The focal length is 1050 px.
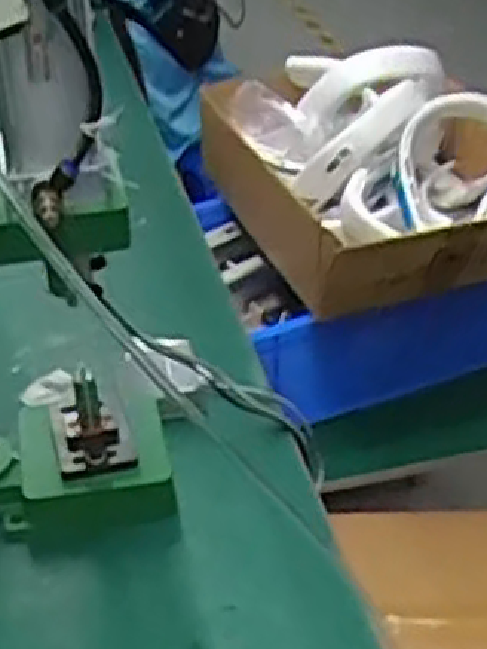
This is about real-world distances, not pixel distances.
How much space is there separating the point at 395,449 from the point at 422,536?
0.156m

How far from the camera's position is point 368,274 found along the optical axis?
1.250 meters

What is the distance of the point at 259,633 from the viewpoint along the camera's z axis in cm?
79.9

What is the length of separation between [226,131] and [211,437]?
0.618 metres

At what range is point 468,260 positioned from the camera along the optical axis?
4.201 ft

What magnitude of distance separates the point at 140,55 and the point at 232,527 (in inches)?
62.44

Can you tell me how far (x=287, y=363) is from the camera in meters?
1.354

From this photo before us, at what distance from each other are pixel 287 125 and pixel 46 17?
83.6 cm

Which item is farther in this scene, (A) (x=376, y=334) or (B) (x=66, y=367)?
(A) (x=376, y=334)

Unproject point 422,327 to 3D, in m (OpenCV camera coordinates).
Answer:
(0.226, 0.006, 1.365)

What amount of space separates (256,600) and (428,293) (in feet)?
1.914

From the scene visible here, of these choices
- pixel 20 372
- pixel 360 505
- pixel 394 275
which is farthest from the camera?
pixel 360 505

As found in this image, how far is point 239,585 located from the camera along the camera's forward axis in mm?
842

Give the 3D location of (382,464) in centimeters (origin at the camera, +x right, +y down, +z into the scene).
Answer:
(18.3, 18.4, 138.9)

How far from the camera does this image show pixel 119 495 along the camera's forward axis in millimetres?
881

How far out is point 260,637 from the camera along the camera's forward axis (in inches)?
31.29

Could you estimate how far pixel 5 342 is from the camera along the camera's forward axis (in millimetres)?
1094

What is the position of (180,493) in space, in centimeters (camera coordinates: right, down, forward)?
(-5.4, 14.6, 89.8)

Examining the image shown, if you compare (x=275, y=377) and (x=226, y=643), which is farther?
(x=275, y=377)

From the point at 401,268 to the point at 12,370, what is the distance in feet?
1.525

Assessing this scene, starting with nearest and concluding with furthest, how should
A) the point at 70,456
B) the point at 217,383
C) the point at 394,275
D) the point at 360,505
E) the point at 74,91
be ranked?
1. the point at 74,91
2. the point at 70,456
3. the point at 217,383
4. the point at 394,275
5. the point at 360,505

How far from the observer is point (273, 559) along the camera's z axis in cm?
85.7

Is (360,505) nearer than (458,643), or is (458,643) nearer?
(458,643)
